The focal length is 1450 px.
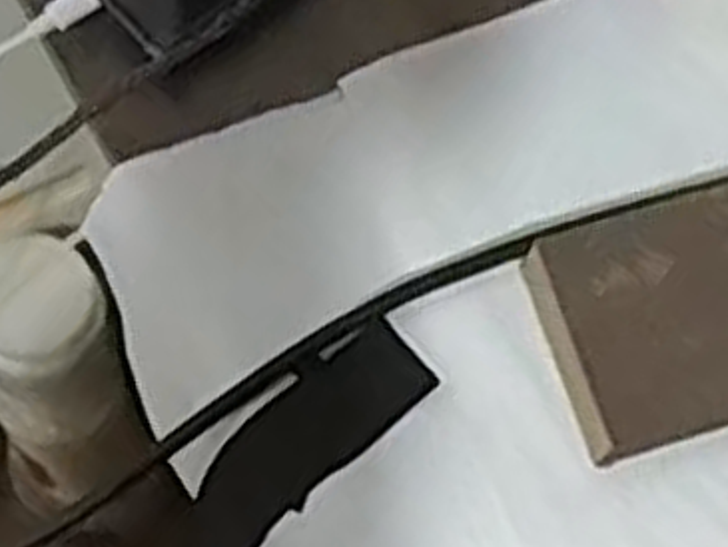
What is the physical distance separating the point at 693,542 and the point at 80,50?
25.7 centimetres

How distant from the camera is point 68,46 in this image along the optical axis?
1.615 ft

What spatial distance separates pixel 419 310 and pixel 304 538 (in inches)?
3.13

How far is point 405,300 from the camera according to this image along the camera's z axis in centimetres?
45.5

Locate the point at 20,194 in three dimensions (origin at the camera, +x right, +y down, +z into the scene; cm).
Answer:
(-18.8, -4.3, 78.5)

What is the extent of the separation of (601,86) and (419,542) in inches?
6.90

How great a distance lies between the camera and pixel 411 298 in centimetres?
45.6

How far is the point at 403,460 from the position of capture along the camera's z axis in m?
0.445

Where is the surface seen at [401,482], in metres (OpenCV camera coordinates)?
(0.011, 0.063, 0.444)

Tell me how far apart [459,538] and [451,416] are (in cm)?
3.7

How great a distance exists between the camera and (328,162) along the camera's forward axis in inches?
19.36

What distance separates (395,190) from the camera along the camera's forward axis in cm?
49.8

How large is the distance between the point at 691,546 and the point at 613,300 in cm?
7.8

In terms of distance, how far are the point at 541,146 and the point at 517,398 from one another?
0.323 ft

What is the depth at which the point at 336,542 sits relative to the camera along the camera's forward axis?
1.451 feet

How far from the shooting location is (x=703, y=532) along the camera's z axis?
1.474 ft

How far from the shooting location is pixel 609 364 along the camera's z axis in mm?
436

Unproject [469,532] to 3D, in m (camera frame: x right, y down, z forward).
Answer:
(0.032, 0.078, 0.443)
